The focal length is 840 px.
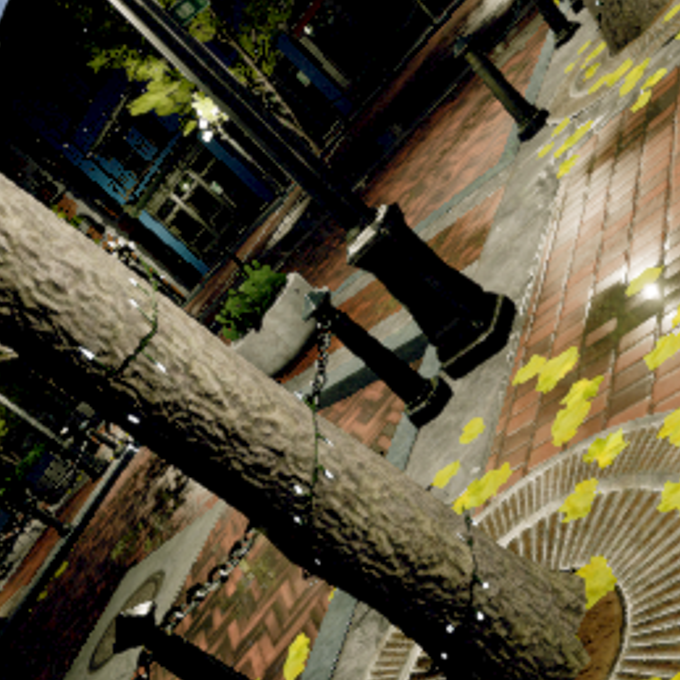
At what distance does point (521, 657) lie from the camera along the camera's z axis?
2.11 m

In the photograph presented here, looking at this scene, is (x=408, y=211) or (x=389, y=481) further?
(x=408, y=211)

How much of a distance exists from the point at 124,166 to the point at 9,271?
3644 centimetres

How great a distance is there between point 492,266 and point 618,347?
2.09 metres

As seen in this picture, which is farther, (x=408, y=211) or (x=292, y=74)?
(x=292, y=74)

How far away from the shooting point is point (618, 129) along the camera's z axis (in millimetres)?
5369

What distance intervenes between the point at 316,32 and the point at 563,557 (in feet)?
101

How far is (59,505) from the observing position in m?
19.4

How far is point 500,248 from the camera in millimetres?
5516

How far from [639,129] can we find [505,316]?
151 centimetres

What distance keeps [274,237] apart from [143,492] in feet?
40.2

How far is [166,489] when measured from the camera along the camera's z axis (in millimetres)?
10206

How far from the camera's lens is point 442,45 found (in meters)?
20.8

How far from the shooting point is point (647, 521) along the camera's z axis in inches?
92.5

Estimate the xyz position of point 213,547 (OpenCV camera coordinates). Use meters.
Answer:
(-1.01, 1.70, 6.61)

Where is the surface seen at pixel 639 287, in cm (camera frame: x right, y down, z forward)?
(123, -18, 349)

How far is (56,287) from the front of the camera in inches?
72.8

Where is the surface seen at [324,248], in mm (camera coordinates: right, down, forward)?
(-208, -1263, 13613)

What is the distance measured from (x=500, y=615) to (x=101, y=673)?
18.1 ft

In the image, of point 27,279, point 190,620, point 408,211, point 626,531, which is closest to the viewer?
point 27,279

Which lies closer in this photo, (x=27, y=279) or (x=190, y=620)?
(x=27, y=279)

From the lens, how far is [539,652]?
2107 millimetres

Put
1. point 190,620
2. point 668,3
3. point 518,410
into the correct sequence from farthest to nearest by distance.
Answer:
1. point 668,3
2. point 190,620
3. point 518,410
